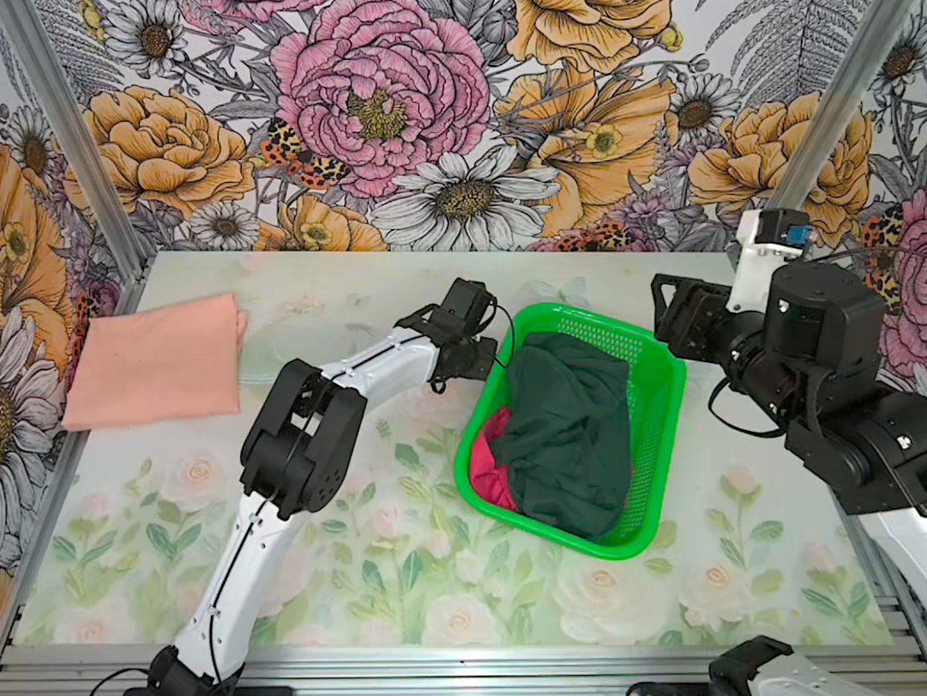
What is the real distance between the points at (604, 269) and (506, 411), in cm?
42.5
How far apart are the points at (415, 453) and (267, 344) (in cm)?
32.5
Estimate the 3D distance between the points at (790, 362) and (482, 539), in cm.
53.9
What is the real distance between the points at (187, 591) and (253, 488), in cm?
31.2
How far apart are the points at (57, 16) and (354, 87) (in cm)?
42.5
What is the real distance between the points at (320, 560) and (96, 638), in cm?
28.7
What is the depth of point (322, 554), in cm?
88.7
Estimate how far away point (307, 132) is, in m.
1.068
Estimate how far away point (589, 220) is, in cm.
121.8
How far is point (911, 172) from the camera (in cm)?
88.8
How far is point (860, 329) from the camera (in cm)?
44.0
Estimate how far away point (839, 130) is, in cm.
102.5
